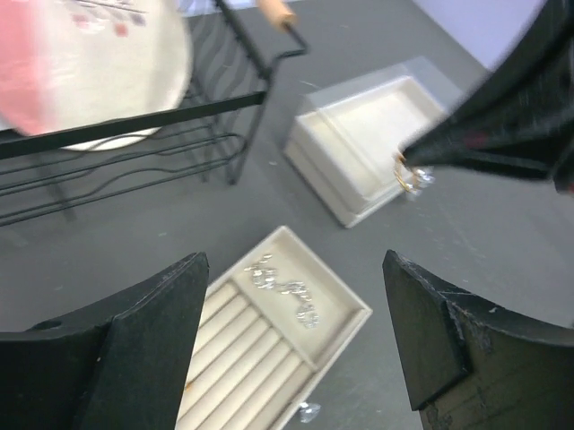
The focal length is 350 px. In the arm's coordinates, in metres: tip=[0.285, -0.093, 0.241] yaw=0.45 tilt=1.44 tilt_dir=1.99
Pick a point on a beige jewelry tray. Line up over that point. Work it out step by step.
Beige jewelry tray: at (257, 365)
Going straight down, the gripper lands at: (238, 354)
Error right in the picture ≈ 0.019 m
Error up in the picture ≈ -0.008 m
Picture right, in the arm's axes = (cos(yaw), sin(yaw)) = (cos(0.45), sin(0.45)) = (0.900, 0.435)
Picture up, in the arm's axes = (-sin(yaw), cos(yaw)) = (-0.435, 0.900)
Move = error right * picture right + error up * picture up = 0.019 * (0.900, 0.435) + (-0.008) * (-0.435, 0.900) = (0.021, 0.001) m
New position = tip + move = (0.285, -0.093) + (0.021, 0.001) = (0.306, -0.092) m
Distance to move = sqrt(0.021^2 + 0.001^2) = 0.021 m
Lined up already (within 0.02 m)? 0.021 >= 0.02, so no
